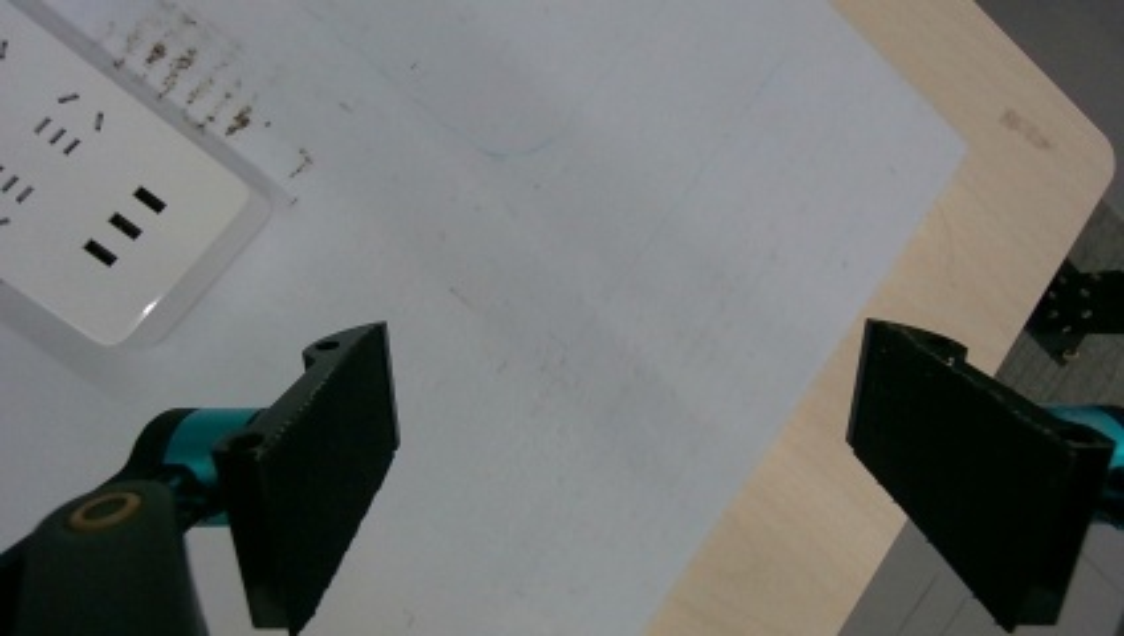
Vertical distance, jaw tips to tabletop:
177 millimeters
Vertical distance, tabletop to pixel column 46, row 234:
30 millimeters
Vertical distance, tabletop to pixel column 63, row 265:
30 millimeters
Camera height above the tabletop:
286 millimeters
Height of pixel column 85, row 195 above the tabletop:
30 millimeters
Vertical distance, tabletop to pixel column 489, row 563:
0 millimeters
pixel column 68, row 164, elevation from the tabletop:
30 millimeters
